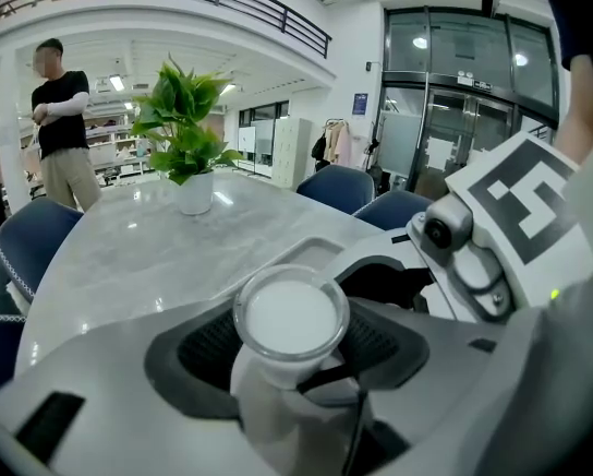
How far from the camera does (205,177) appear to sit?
310 mm

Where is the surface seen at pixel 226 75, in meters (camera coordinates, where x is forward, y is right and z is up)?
(2.571, -1.634, 3.754)

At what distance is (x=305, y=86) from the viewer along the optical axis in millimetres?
3101

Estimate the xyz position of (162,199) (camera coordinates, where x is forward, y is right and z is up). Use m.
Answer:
(0.406, -0.408, 0.109)

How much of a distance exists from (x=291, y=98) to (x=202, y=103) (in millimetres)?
4891

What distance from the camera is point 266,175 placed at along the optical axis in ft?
17.05

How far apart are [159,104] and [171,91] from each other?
3.1cm

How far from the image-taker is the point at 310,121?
3467 mm

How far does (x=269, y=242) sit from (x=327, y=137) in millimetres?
3345

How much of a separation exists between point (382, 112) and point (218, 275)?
400.5cm

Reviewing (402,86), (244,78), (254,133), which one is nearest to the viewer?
(402,86)

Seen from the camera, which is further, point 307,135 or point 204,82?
point 307,135

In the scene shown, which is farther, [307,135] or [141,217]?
[307,135]

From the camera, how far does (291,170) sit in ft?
12.86

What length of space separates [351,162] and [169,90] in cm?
358.3

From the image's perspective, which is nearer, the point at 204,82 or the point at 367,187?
the point at 204,82

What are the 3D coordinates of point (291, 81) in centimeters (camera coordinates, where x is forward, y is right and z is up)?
(308.0, -8.6, 393.3)

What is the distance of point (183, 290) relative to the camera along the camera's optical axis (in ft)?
0.58

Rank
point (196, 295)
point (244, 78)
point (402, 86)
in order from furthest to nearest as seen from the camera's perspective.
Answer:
point (244, 78) > point (402, 86) > point (196, 295)

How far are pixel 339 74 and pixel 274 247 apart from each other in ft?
14.20

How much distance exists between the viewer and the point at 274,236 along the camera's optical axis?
1.022ft

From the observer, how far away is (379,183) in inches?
122.38

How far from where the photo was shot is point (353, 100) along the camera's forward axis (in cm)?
264.4
